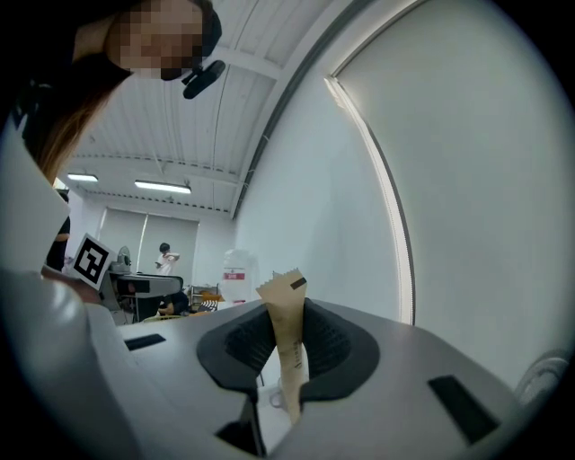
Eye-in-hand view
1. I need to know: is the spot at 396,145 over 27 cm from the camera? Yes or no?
Yes.
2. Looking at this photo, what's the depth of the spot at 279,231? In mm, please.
It's about 813 mm away.
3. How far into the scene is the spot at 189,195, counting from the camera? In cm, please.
335.3 cm or so.
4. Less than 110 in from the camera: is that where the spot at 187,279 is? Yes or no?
No.
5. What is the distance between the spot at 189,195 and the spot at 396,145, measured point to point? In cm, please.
roughly 449.6 cm
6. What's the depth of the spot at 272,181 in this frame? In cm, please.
Close to 114.6 cm.
